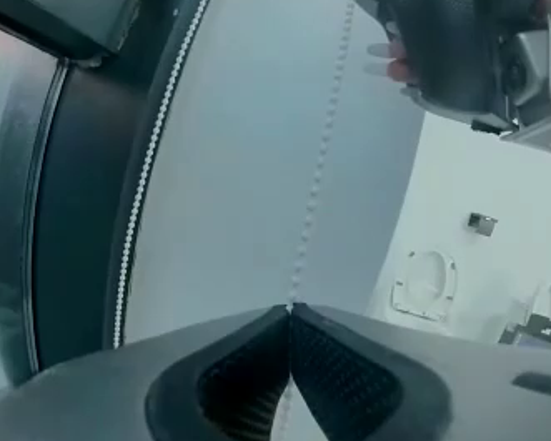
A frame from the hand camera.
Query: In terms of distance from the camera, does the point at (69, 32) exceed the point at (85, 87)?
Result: no
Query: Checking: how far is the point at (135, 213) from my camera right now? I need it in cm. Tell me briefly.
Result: 21.5 centimetres or so.
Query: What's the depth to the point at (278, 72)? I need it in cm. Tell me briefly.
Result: Close to 20.7 centimetres.
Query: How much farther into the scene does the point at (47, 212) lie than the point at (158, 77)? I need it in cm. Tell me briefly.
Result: 3.4 centimetres more distance.
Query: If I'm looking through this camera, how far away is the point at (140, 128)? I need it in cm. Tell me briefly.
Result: Estimated at 19.1 centimetres.
